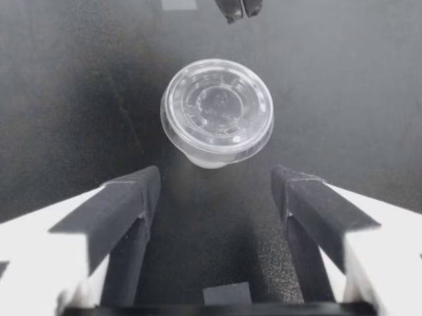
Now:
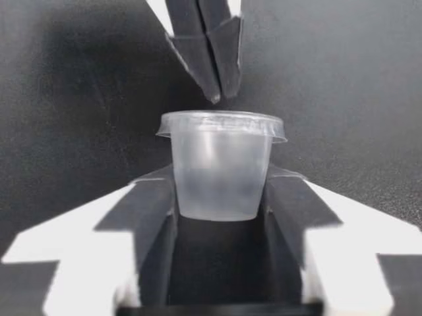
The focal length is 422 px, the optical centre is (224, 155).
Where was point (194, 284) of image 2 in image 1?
[196, 245]
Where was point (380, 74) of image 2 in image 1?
[349, 80]
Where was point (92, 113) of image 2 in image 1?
[110, 109]
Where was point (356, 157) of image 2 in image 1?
[331, 145]
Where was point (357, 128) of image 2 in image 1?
[332, 122]
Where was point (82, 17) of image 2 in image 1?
[102, 34]
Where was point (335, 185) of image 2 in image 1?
[314, 167]
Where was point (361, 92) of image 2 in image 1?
[334, 94]
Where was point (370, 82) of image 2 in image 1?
[342, 87]
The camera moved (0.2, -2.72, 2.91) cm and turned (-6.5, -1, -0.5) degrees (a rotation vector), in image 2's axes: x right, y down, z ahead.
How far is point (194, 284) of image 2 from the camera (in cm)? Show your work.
In image 1: (196, 245)
Lens distortion: small
Without the rotation = (196, 245) rotated by (6.5, 1, 0.5) degrees = (203, 196)
Shift in y = 196 − 284 = -88 px
Pixels from centre = 196 − 155 = 41 px
Depth = (focal length × move down − pixels from centre × move ahead) / shift = (422 × (-2.72) − 41 × 2.91) / (-88) = (-1147.84 − 119.31) / (-88) = -1267.15 / (-88) = 14.4 cm
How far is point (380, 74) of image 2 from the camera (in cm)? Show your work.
In image 1: (349, 80)
Lens distortion: small
Without the rotation = (349, 80) rotated by (6.5, 1, 0.5) degrees = (361, 30)
Shift in y = 30 − 74 = -44 px
Pixels from centre = 30 − 155 = -125 px
Depth = (focal length × move down − pixels from centre × move ahead) / shift = (422 × (-2.72) − (-125) × 2.91) / (-44) = (-1147.84 − (-363.75)) / (-44) = -784.09 / (-44) = 17.8 cm
